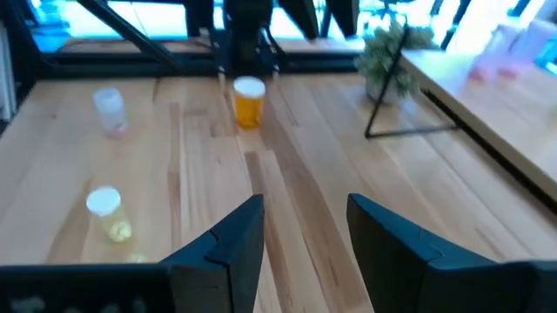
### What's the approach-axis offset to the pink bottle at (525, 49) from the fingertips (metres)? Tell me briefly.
0.258m ahead.

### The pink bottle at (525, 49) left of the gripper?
No.

